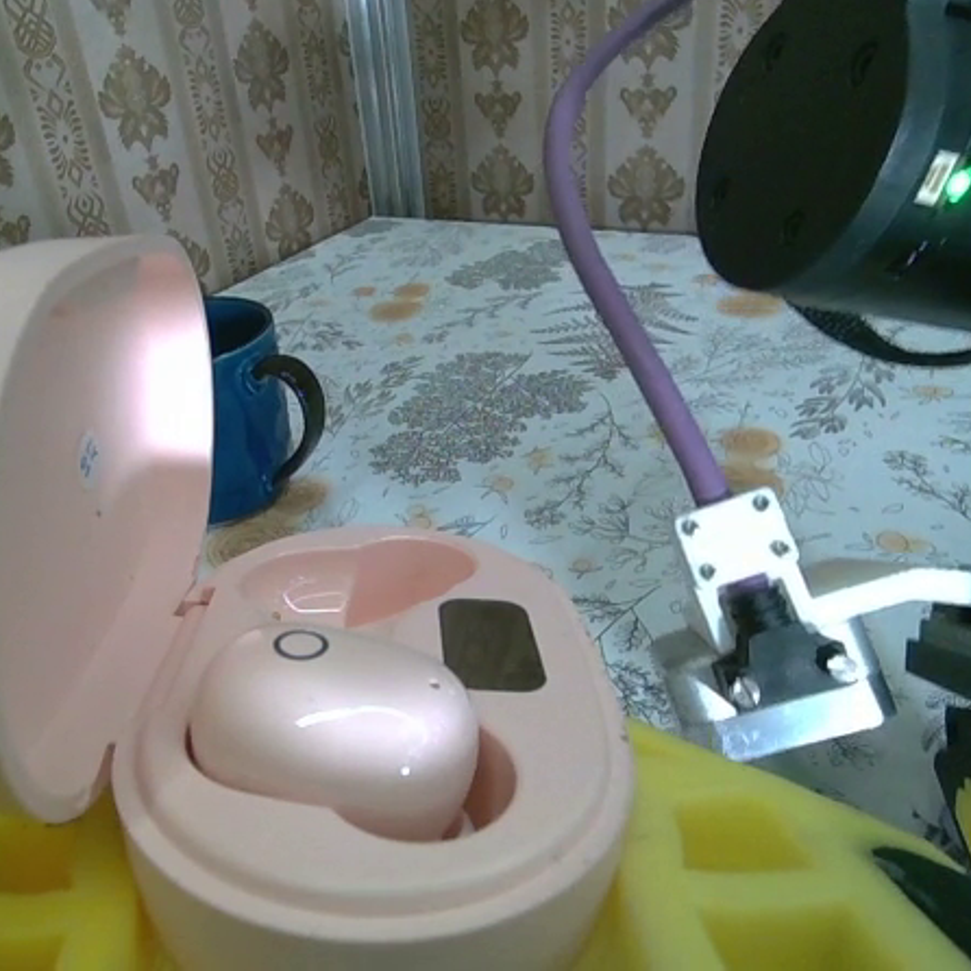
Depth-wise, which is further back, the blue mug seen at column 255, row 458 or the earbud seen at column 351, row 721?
The blue mug.
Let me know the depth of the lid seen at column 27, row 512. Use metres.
Around 0.064 m.
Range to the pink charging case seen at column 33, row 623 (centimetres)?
Around 6.3 cm.
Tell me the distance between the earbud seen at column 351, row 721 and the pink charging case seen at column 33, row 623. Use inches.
Around 1.0 in.
